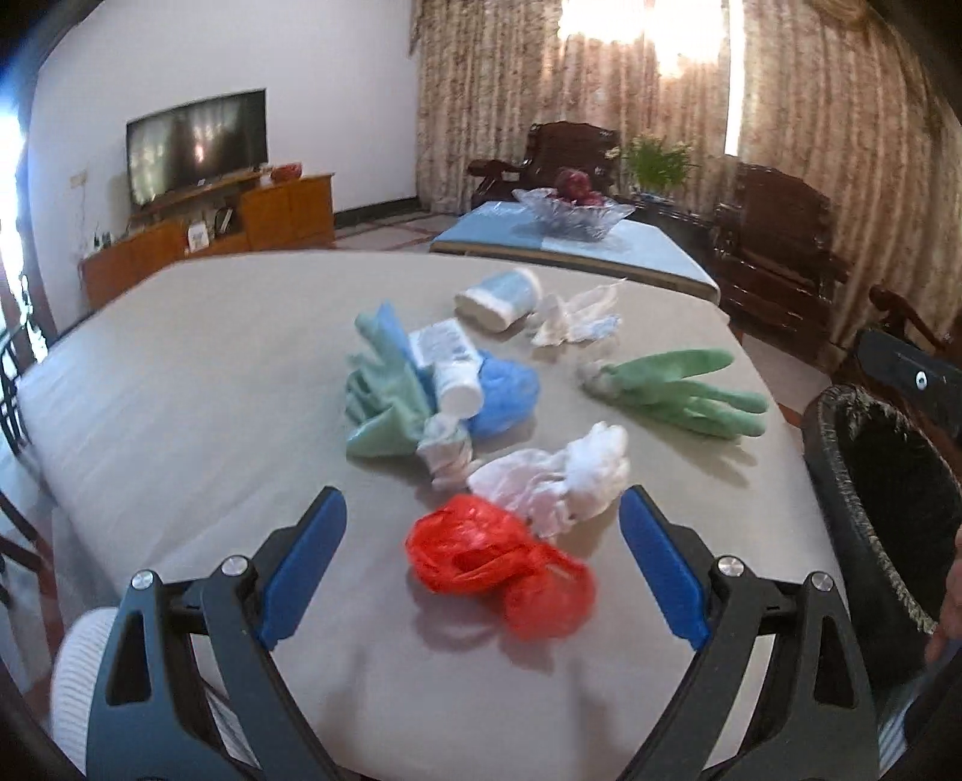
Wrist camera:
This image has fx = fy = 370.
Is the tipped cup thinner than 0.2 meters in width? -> yes
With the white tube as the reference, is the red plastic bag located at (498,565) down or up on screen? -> down
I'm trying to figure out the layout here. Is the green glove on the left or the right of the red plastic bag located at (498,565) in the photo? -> right
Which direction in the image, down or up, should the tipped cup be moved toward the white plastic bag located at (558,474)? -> down
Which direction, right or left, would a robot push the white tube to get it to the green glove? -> right
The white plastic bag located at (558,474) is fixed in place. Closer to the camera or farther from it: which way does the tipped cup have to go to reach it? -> closer
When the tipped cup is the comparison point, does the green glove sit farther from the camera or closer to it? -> closer
